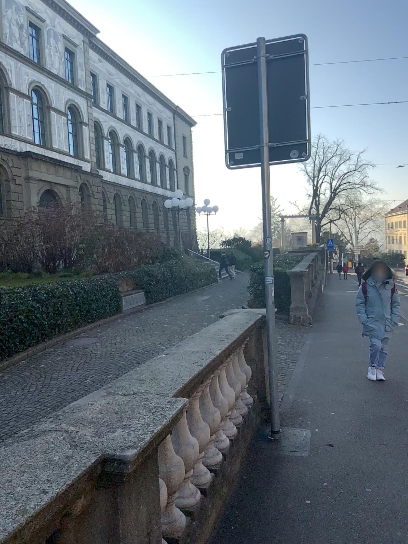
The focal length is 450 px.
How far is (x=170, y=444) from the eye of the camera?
87.9 inches

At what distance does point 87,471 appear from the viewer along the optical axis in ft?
3.84

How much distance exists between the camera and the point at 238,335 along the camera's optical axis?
3.16 m

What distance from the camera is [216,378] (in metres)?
3.06

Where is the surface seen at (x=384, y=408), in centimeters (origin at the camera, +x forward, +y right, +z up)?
(466, 187, -146)

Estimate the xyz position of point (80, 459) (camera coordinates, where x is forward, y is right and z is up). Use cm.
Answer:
(119, -32, -51)

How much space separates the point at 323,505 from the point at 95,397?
196cm

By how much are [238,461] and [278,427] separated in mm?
788

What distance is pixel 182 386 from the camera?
77.0 inches

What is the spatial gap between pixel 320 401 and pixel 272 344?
1.33m

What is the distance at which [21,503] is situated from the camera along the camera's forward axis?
3.29ft

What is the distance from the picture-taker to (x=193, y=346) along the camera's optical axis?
2.68 metres

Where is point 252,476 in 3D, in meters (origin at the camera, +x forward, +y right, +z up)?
(3.26, 0.36, -1.52)

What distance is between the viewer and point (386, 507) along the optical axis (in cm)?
285

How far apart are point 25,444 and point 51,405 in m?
0.36

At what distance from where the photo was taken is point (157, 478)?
176 centimetres
